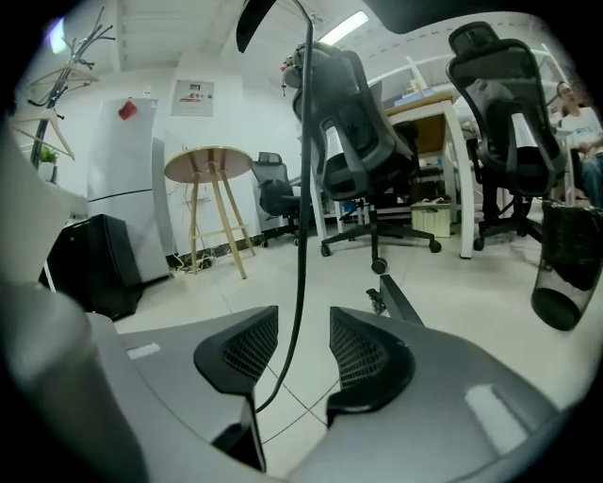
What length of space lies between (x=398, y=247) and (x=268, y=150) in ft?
6.339

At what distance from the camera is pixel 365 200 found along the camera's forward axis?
29.23 inches

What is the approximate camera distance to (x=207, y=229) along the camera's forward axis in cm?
125.3

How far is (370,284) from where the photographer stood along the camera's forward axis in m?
0.477

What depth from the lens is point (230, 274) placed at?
824 mm

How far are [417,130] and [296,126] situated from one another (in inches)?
91.12

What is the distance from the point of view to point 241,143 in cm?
144.7

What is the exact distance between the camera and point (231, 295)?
0.553 metres

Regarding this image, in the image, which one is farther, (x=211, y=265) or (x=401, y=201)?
(x=401, y=201)

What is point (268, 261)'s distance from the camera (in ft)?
3.139

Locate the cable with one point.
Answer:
(302, 227)

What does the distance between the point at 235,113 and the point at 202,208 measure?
1.279 metres

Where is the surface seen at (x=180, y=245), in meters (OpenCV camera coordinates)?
(-1.141, 0.071, 1.087)

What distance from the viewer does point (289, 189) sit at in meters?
1.781

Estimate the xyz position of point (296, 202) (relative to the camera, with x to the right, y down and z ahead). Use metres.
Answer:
(-0.057, -0.343, 1.330)

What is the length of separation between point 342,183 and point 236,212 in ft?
2.673

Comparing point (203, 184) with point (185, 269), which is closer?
point (185, 269)

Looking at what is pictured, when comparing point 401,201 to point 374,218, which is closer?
point 374,218
